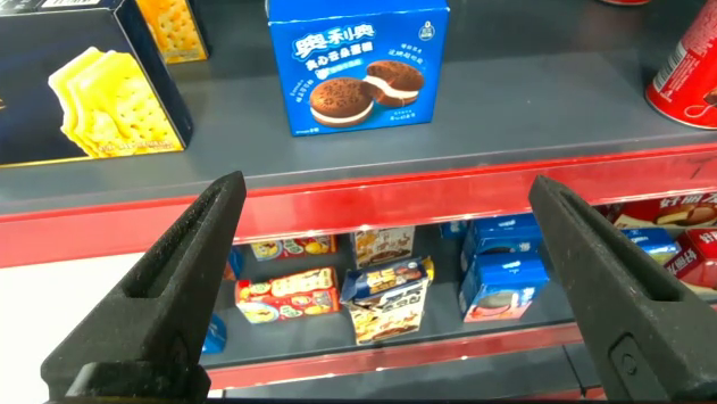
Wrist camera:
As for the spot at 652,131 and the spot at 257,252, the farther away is the spot at 257,252.
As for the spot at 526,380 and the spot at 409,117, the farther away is the spot at 526,380.
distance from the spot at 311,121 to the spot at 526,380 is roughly 867 mm
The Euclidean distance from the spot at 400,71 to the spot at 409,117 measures 41 mm.
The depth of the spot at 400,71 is 250 mm.
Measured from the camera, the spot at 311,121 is 272 mm away.
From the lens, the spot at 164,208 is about 249 mm away.
